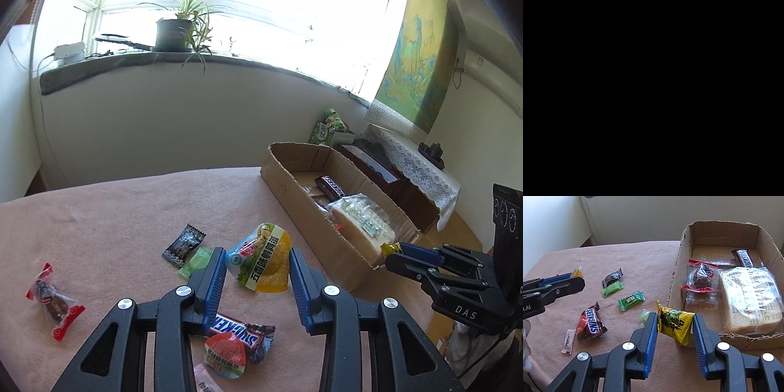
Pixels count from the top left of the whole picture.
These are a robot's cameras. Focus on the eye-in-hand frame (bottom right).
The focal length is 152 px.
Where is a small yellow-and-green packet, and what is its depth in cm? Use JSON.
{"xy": [675, 323], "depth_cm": 11.4}
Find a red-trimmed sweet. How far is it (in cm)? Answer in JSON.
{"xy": [700, 277], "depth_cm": 22.7}
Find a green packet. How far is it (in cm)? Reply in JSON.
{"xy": [631, 300], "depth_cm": 25.2}
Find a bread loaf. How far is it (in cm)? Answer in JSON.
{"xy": [752, 298], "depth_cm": 17.6}
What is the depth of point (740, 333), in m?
0.161
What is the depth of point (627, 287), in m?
0.283
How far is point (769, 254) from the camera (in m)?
0.249
